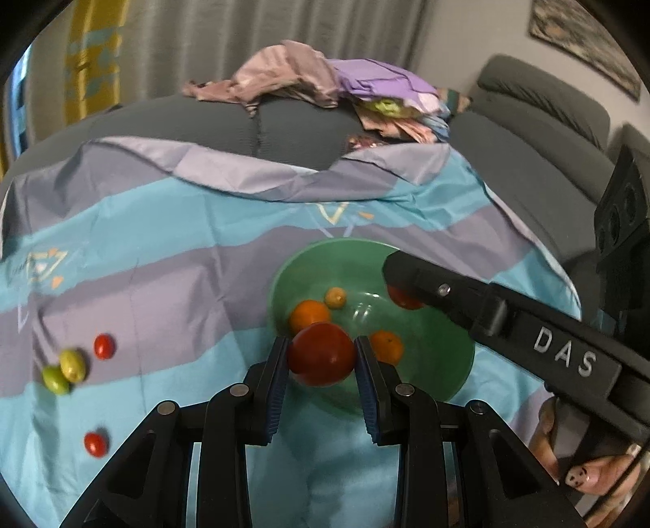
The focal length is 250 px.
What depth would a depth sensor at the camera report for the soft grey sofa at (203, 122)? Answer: 422 mm
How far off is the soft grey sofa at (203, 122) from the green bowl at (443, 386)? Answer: 620 mm
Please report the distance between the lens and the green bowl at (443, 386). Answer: 203 mm
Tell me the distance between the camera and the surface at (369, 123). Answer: 575 mm
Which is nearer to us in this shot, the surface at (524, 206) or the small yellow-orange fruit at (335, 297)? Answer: The small yellow-orange fruit at (335, 297)
